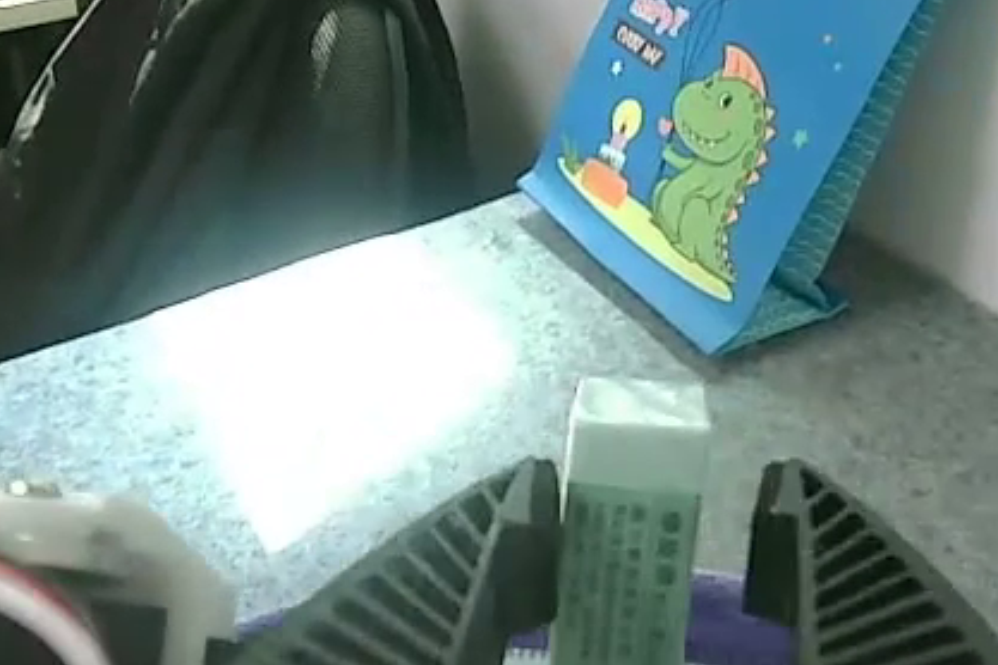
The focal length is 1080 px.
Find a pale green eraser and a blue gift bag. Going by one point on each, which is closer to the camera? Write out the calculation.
Pale green eraser: at (621, 642), depth ≈ 12.9 cm
Blue gift bag: at (783, 20), depth ≈ 51.1 cm
Compare the depths: 12.9 < 51.1
Answer: pale green eraser
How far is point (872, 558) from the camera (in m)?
0.104
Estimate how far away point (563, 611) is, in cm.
12.7
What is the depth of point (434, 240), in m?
0.605
